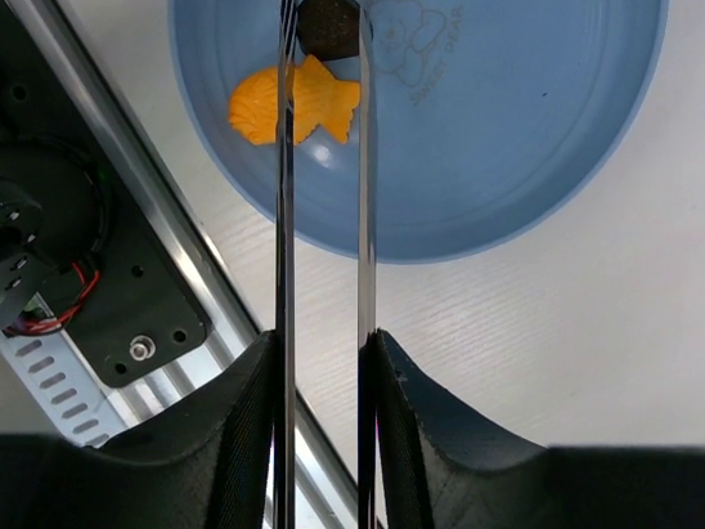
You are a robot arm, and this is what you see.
(1) What's the depth to the point at (350, 506)?
Solution: About 11.6 inches.
(2) Depth of the blue plate at (529, 112) from the viewer?
Solution: About 9.0 inches.
(3) Looking at this photo, what's the depth of the point at (434, 79)?
Solution: About 8.9 inches.
